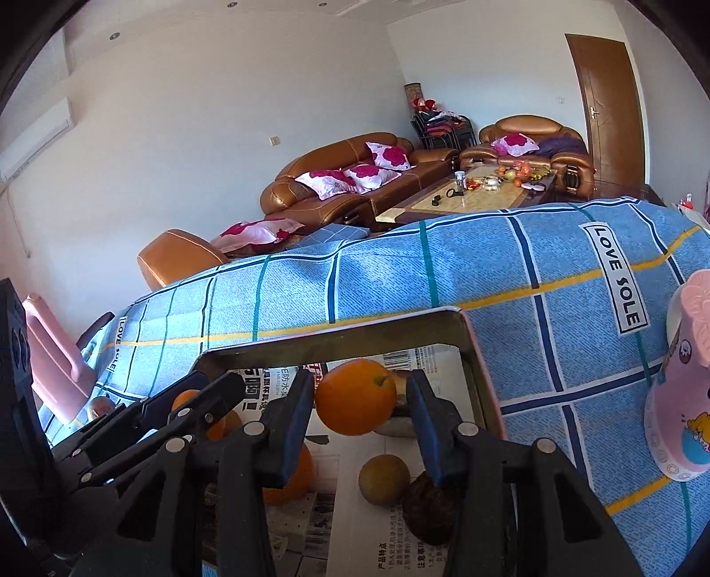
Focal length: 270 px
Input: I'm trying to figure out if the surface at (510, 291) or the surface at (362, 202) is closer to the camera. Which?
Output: The surface at (510, 291)
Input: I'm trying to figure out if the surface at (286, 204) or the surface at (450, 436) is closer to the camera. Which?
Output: The surface at (450, 436)
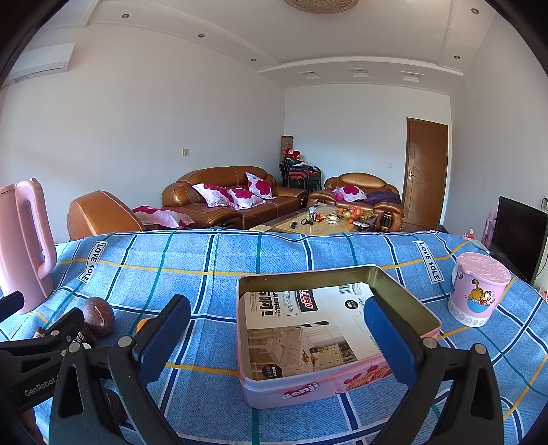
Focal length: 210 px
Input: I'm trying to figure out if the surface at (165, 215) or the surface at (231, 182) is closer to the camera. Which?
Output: The surface at (165, 215)
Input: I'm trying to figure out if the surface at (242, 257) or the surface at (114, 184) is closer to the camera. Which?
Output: The surface at (242, 257)
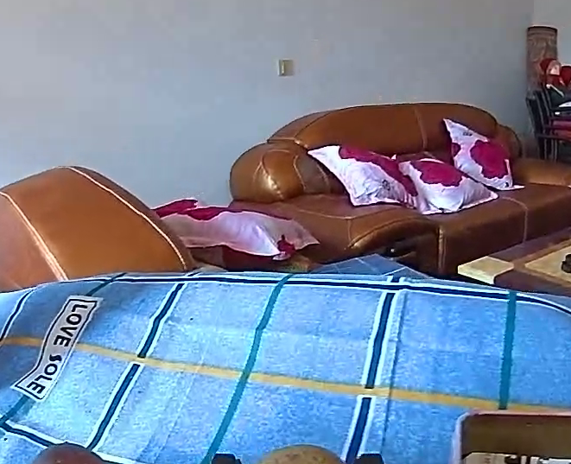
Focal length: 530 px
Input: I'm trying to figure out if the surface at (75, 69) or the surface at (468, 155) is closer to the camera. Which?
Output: The surface at (75, 69)
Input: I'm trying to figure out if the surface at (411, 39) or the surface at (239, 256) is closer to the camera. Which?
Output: The surface at (239, 256)
